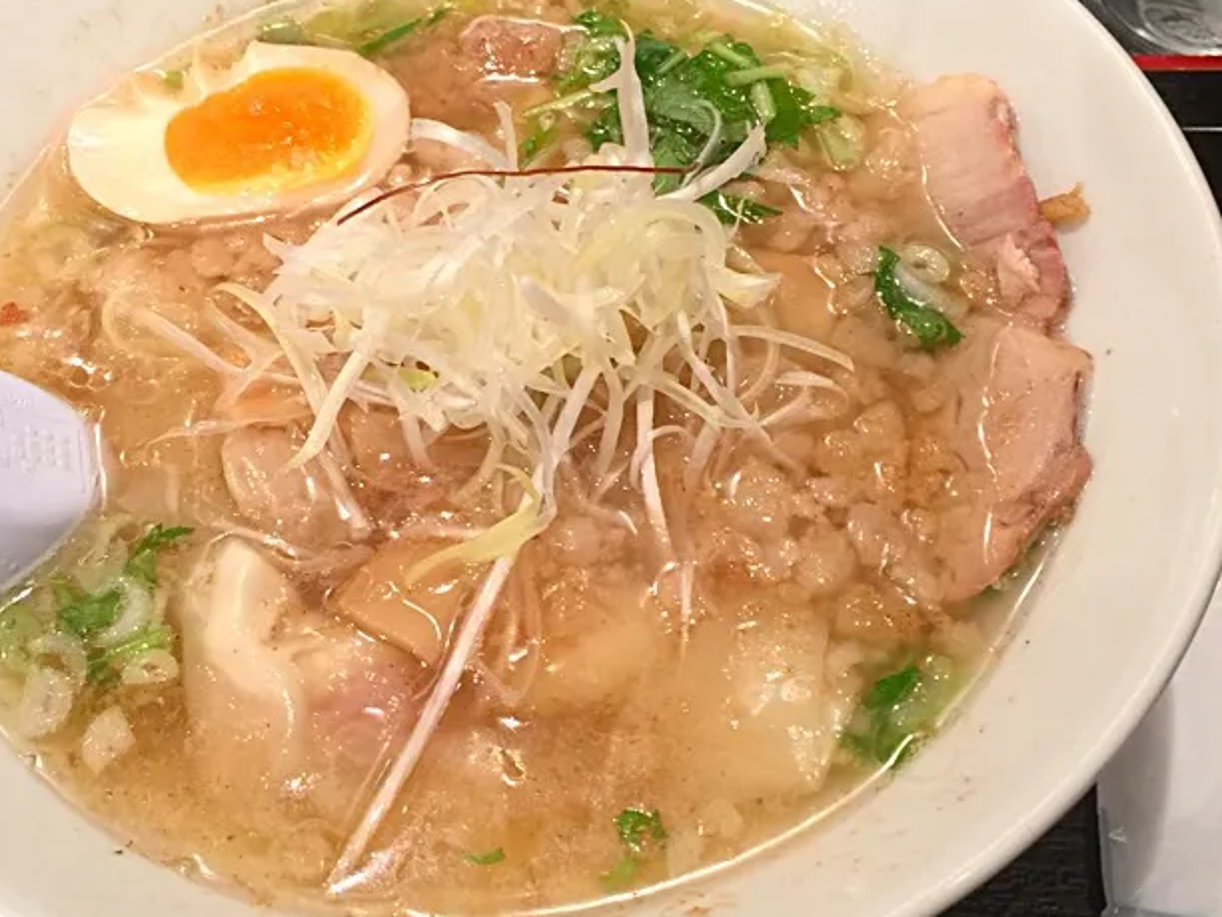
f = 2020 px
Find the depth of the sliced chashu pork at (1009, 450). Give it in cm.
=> Approx. 29.2 cm.
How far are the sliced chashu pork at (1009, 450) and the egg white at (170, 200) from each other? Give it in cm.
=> Approx. 14.0 cm.
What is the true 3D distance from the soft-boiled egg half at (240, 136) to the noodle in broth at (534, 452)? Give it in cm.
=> Approx. 8.1 cm.
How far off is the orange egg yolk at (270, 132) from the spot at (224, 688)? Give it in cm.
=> Approx. 9.7 cm.
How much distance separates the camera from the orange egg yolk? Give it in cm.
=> Approx. 33.3 cm.
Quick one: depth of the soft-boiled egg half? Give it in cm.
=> Approx. 33.3 cm.
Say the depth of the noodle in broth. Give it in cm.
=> Approx. 29.4 cm.
